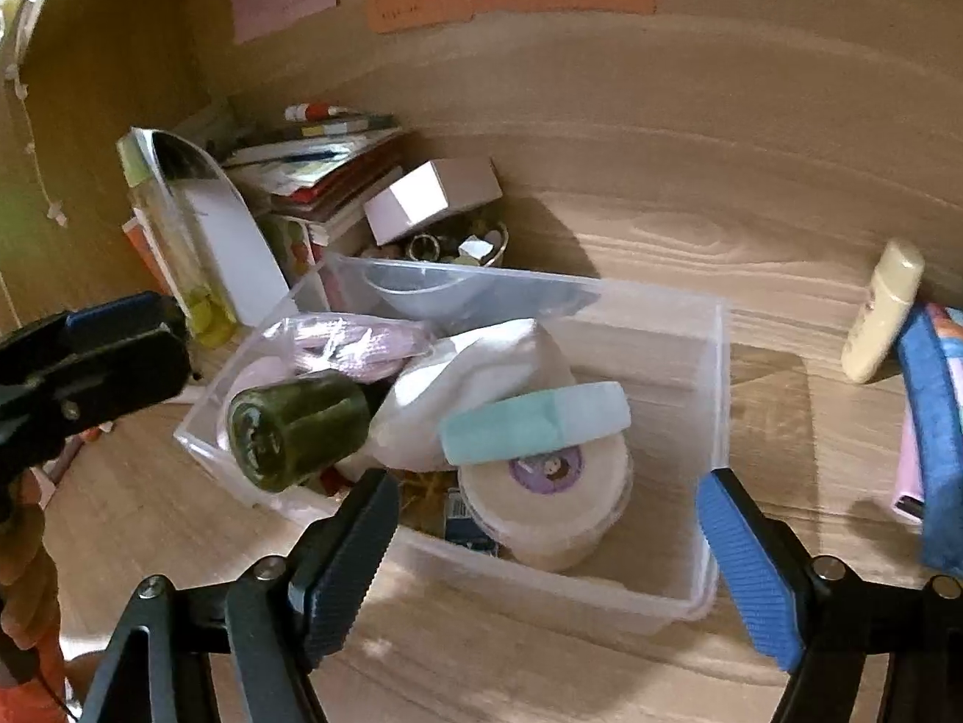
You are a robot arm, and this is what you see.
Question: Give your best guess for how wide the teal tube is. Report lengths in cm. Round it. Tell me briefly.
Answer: Maybe 2 cm.

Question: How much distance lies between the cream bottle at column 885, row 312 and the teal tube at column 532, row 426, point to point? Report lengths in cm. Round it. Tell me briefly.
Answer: It's about 22 cm.

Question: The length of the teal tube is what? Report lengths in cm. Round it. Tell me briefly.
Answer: It's 7 cm long.

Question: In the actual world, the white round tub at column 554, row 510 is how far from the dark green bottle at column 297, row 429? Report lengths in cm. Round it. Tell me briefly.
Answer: 10 cm

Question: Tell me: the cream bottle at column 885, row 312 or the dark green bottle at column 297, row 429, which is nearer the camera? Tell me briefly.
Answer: Should be the dark green bottle.

